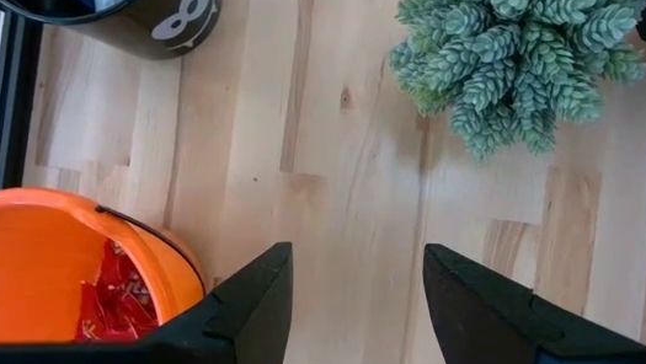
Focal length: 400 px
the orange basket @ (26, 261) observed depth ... 268 millimetres
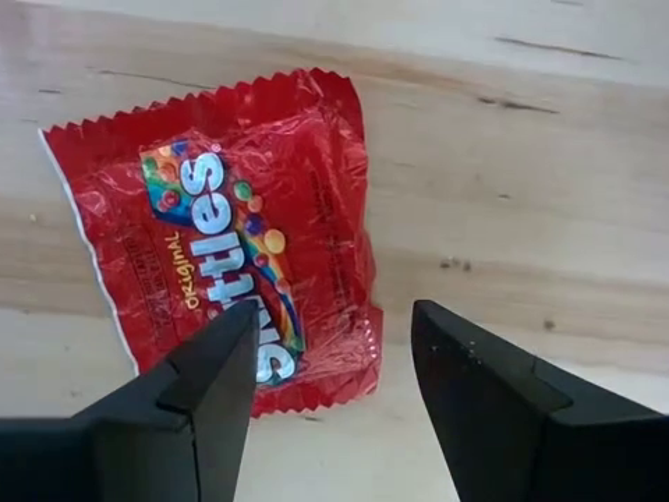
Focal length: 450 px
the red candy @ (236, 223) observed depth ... 99 millimetres
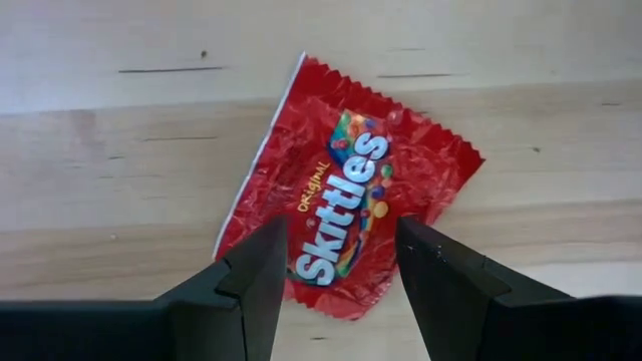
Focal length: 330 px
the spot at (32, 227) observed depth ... 124 millimetres
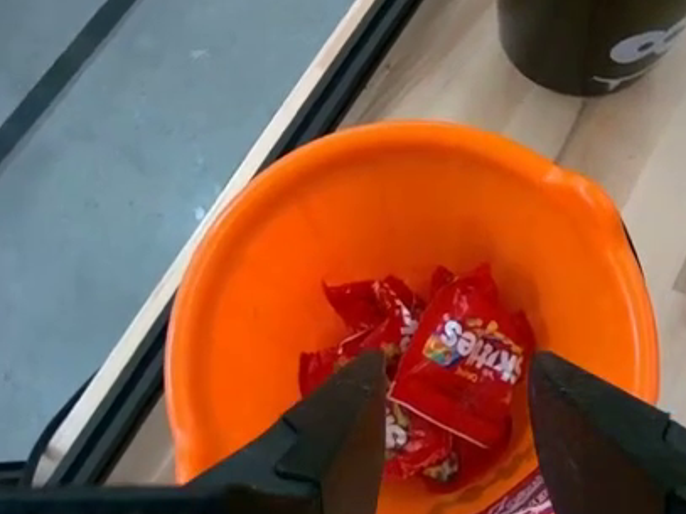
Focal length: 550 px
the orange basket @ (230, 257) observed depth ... 211 millimetres
